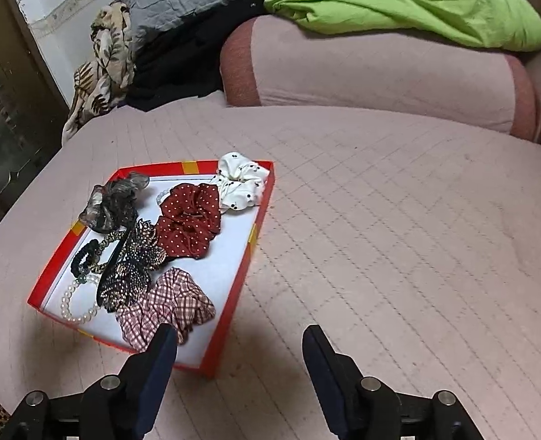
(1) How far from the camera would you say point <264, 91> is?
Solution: Point <264, 91> sits about 58 centimeters away.
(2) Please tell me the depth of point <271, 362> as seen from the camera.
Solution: Its depth is about 20 centimeters.
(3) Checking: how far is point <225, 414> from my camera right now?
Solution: Approximately 17 centimeters.
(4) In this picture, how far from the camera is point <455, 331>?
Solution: About 20 centimeters.
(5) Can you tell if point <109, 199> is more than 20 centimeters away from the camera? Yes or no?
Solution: Yes
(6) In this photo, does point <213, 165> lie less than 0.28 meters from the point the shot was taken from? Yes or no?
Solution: No
